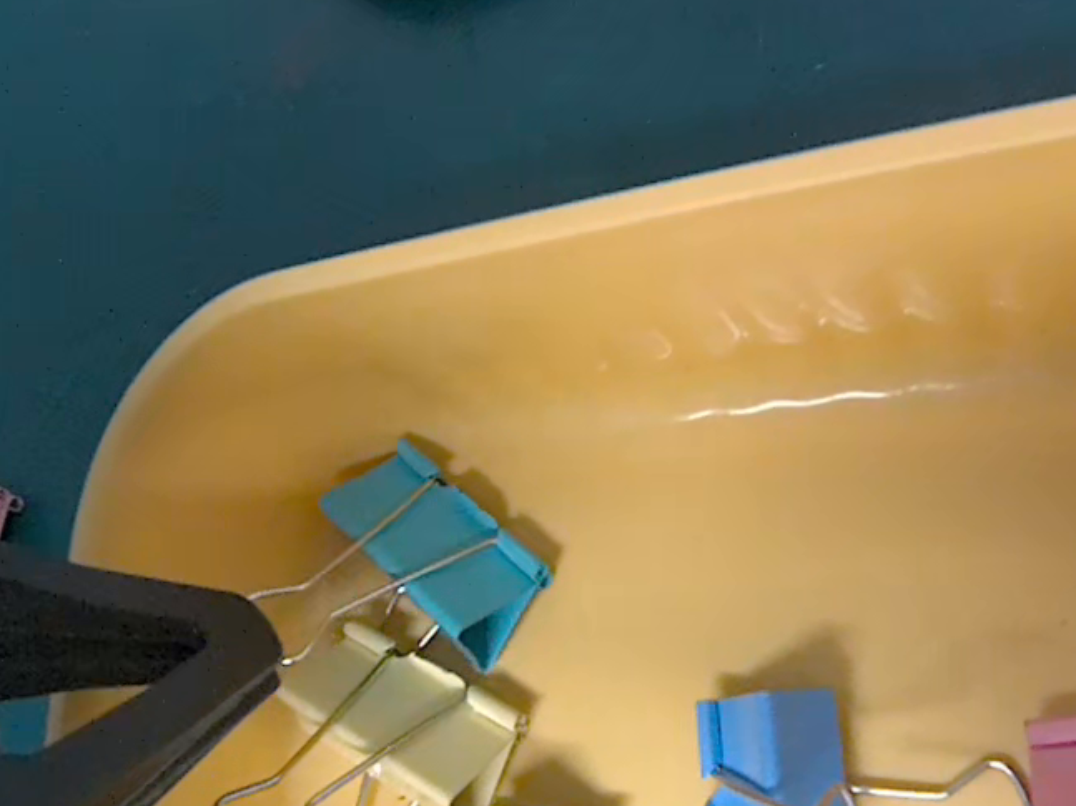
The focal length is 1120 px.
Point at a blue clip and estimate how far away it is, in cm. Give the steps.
Location: (403, 512)
Opposite edges: (366, 472), (518, 622)
Span in pixels = √((518 − 366)² + (622 − 472)²) = 214 px
True span ≈ 5.1 cm
Depth = focal length × true span ÷ span in pixels = 1120 × 5.1 ÷ 214 = 26.7 cm
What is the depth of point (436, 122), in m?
0.304
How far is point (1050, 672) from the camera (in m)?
0.212
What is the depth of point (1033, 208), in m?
0.175
